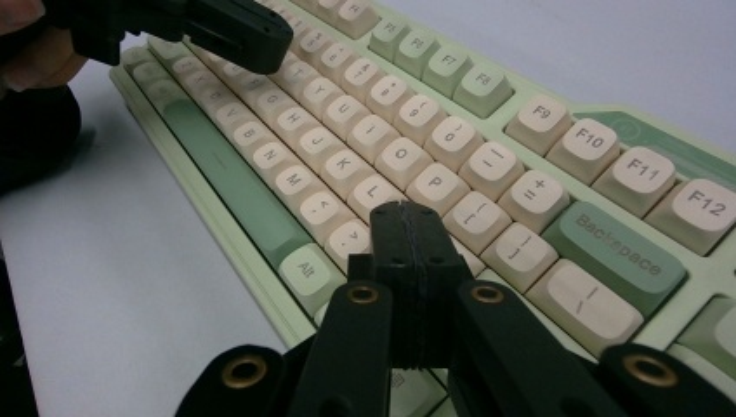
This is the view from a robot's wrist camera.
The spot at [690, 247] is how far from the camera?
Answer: 4.5 inches, roughly.
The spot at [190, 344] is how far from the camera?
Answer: 6.1 inches, roughly.
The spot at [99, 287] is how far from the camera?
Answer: 7.0 inches, roughly.
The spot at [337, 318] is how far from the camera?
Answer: 2.5 inches, roughly.
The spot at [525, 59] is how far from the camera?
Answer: 8.2 inches, roughly.
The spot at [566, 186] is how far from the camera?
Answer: 5.1 inches, roughly.
